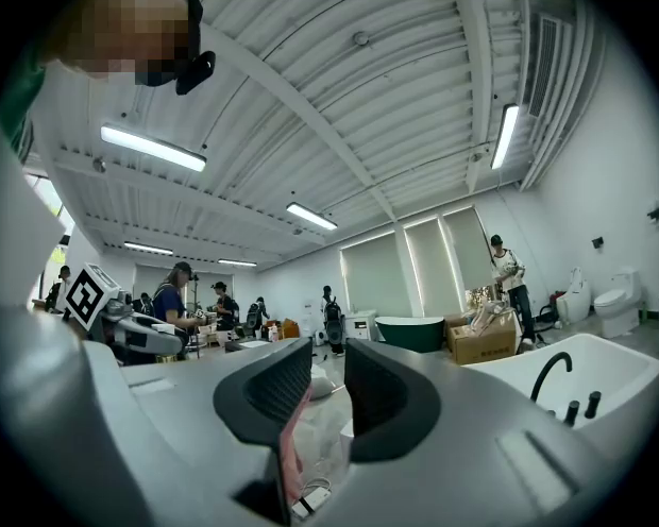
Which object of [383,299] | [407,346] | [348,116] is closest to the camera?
[348,116]

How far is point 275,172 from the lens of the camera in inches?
76.61

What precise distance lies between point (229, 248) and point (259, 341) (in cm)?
315.9

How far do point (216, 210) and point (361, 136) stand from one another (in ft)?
7.677

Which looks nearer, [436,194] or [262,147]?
[262,147]

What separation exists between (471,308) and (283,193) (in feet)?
13.211

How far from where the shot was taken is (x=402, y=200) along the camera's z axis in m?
2.966

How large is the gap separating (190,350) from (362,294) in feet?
15.834

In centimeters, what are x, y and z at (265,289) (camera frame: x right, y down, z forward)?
(-238.8, 97.5, 572.0)

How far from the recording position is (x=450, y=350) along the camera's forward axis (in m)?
2.100

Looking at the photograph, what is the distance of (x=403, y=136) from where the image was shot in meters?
1.558

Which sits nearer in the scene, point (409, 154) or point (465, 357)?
point (465, 357)

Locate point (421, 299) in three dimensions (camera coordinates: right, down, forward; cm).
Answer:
(193.9, 76.0, 310.1)

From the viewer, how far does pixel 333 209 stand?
3.059m

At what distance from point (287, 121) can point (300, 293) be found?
14.212 feet

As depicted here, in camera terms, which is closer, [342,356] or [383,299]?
[342,356]

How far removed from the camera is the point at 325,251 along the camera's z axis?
456.4 centimetres

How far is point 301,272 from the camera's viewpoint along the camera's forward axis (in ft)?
16.249

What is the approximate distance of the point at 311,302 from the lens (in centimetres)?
458.2

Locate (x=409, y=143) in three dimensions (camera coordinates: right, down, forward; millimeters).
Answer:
(1050, -1554, 1673)

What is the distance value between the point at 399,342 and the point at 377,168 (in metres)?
2.886

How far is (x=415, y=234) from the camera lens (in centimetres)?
332.2

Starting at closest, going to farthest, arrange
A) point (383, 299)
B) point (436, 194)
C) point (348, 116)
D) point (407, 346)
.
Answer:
point (348, 116) < point (407, 346) < point (436, 194) < point (383, 299)
